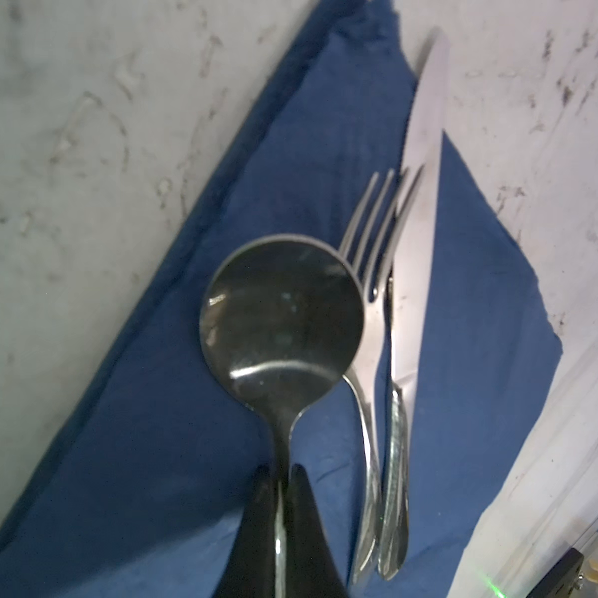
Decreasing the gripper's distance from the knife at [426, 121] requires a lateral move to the right.
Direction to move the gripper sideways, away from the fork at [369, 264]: left.
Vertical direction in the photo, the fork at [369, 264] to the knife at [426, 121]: up.
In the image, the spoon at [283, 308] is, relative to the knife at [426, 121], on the left.
